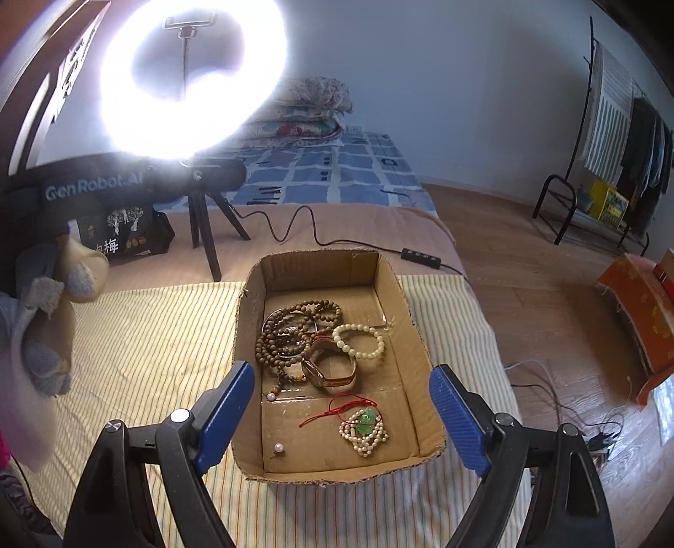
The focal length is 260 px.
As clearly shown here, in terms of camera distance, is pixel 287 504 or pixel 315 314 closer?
pixel 287 504

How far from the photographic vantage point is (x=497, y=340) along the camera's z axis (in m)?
0.71

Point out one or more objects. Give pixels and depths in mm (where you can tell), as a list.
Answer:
- red cord [337,407]
- brown beads [271,396]: 253 mm
- box [415,337]: 254 mm
- green pendant [365,424]: 227 mm
- striped cloth [148,337]: 299 mm

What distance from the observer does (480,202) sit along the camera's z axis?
1457 mm

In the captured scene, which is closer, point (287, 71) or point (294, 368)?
point (294, 368)

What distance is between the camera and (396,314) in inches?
11.86

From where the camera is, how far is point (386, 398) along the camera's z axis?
256 millimetres

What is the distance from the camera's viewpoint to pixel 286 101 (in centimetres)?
82.4

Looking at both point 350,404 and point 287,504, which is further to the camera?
point 350,404

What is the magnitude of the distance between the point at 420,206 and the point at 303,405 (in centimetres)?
55.2

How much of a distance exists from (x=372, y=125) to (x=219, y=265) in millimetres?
1406

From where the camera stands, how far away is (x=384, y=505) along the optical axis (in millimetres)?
182

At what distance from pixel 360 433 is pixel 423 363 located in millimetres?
93

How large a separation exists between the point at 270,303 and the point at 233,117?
26.4 centimetres

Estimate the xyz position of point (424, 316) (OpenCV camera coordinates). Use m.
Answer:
(0.118, 0.033, 0.342)

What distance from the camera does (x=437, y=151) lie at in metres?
1.42

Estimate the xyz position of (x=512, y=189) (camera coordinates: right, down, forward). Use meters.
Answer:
(1.299, -0.767, 1.508)

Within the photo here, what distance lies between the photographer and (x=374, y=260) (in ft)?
1.14
